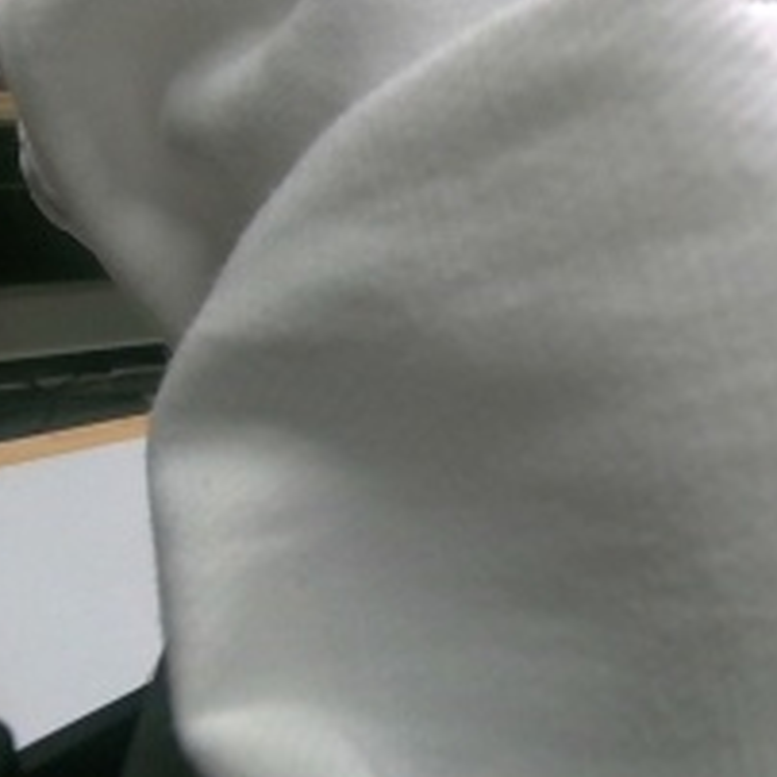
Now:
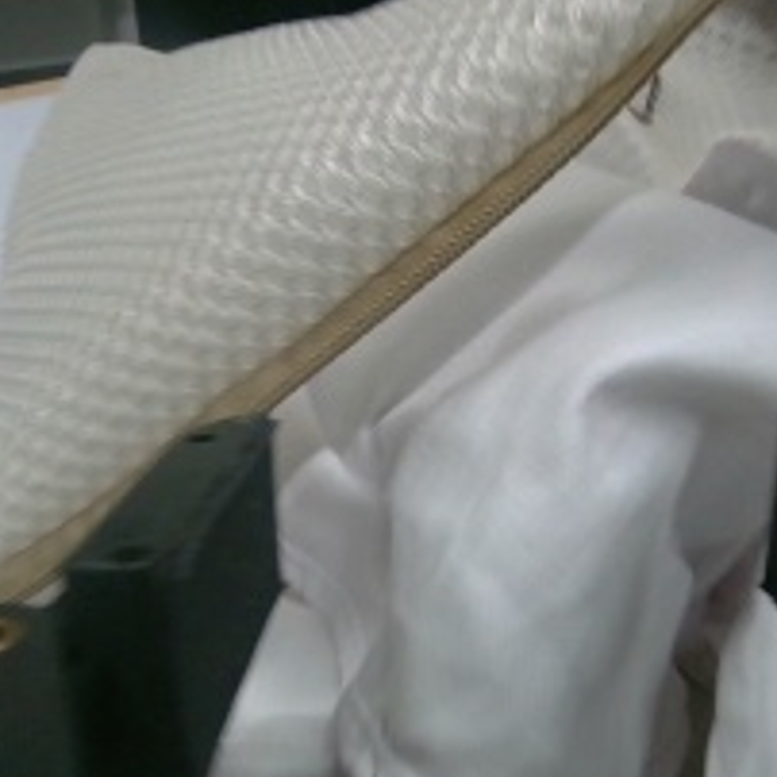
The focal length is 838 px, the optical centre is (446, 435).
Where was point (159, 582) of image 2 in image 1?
on the gripper
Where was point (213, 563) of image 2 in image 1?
on the gripper
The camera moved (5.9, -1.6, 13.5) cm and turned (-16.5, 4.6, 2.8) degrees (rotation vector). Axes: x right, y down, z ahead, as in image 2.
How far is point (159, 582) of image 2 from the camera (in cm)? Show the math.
In image 1: it moves with the camera, so can't triangulate
Depth by eye ≈ 6.3 cm
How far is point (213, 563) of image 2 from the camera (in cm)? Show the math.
In image 1: it moves with the camera, so can't triangulate
Depth by eye ≈ 7.2 cm
